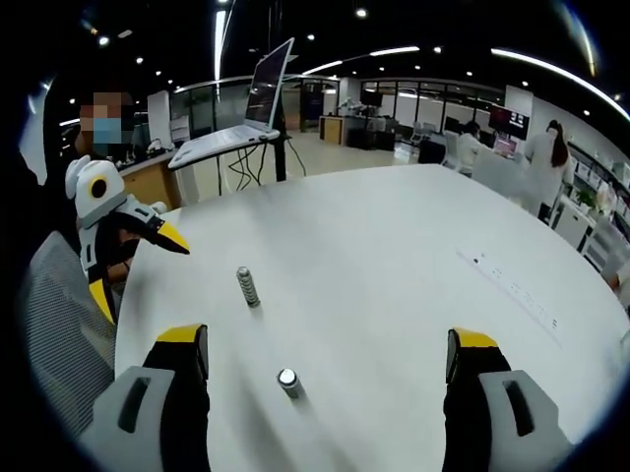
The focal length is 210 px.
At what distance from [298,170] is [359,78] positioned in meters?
4.929

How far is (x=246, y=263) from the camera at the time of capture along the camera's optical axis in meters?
0.298

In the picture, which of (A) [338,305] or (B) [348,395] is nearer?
(B) [348,395]

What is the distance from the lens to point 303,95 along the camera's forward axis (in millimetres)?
5266

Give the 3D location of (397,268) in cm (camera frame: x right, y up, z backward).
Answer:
(10.9, -4.3, -29.3)

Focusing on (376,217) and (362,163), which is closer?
(376,217)

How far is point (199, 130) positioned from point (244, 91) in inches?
66.50

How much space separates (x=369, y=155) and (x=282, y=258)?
447.6cm

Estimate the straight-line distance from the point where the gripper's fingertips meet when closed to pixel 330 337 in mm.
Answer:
91

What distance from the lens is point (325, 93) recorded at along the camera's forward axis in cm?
536.7

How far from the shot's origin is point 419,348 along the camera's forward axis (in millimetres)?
187

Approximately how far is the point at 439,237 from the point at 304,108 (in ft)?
21.546

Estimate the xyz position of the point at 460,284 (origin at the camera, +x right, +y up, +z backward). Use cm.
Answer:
(20.7, -6.8, -26.1)

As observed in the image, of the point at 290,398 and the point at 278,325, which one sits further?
the point at 278,325

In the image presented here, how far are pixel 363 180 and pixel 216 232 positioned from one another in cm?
43.0

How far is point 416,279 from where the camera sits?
10.77 inches

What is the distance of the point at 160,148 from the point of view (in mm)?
1470

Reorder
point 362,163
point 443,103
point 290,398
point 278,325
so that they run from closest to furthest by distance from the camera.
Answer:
point 290,398 → point 278,325 → point 362,163 → point 443,103

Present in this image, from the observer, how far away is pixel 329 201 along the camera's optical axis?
0.472 m

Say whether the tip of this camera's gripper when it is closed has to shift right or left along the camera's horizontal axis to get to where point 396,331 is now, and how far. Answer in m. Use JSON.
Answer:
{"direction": "right", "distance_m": 0.078}

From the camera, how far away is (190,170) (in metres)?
1.935

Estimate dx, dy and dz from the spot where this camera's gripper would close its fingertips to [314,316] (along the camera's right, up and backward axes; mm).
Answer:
(-14, -26, -102)

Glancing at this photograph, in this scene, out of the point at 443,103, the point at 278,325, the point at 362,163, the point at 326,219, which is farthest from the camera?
the point at 443,103

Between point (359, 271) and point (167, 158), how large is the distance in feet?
6.905

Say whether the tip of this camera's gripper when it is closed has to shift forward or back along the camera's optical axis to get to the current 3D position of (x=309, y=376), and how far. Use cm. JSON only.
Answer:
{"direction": "forward", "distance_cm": 4.3}

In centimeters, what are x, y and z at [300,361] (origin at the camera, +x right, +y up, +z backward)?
(-2.2, -12.1, -18.2)

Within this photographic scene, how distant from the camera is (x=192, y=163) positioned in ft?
1.210
